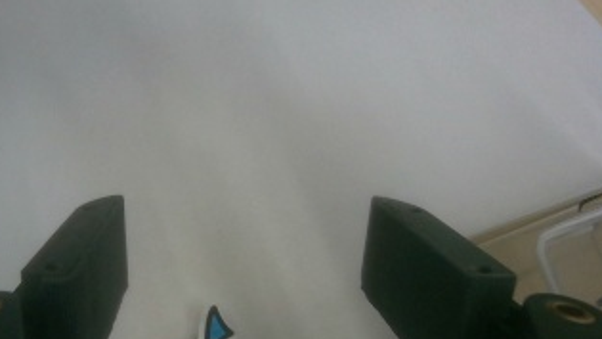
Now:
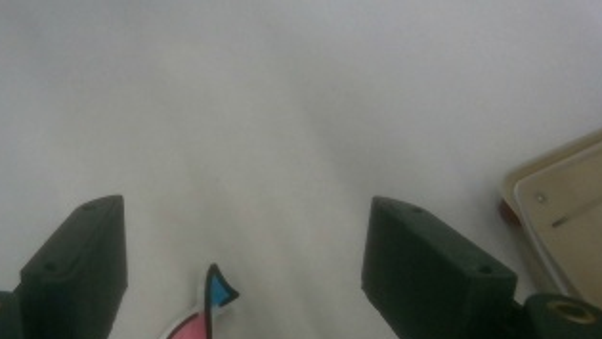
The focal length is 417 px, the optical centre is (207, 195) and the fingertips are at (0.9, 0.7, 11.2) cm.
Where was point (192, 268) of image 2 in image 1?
[195, 307]
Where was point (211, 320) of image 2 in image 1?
out of view
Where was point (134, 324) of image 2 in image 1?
out of view
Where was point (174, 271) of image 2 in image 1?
[178, 308]
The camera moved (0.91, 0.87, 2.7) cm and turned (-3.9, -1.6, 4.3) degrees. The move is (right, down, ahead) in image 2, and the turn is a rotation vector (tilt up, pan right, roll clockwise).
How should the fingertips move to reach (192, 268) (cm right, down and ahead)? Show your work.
Same point in image 1: (195, 307)
Lens distortion: small
Corrected for the turn = (195, 307) rotated by (3.9, 1.6, -4.3) degrees = (214, 277)
Parallax in x = 214 - 192 = 22 px
Pixels from centre = 214 - 207 = 7 px
Depth = (focal length × move right - pixels from centre × move ahead) / parallax = (417 × 0.91 - 7 × 2.7) / 22 = (379.47 - 18.9) / 22 = 360.57 / 22 = 16.4 cm
Right of the camera = (x - centre x) × depth / focal length = (192 - 207) × 16.4 / 417 = -0.6 cm
Down from the camera = (y - centre y) × depth / focal length = (268 - 195) × 16.4 / 417 = 2.9 cm
From the fingertips = (right, down, depth) - fingertips = (-0.6, 2.9, 16.4) - (0.9, 0.7, 11.2) = (-1.5, 2.2, 5.2) cm
If I closed now, would that point be between the fingertips? no
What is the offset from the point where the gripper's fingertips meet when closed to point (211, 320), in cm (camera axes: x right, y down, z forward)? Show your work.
Same point in image 1: out of view, so can't triangulate
Depth ≈ 15.0 cm
Right of the camera = (x - centre x) × depth / focal length = (211 - 207) × 15.0 / 417 = 0.1 cm
Down from the camera = (y - centre y) × depth / focal length = (320 - 195) × 15.0 / 417 = 4.5 cm
From the fingertips = (right, down, depth) - fingertips = (0.1, 4.5, 15.0) - (0.9, 0.7, 11.2) = (-0.8, 3.8, 3.8) cm
If I closed now, would that point be between the fingertips? no
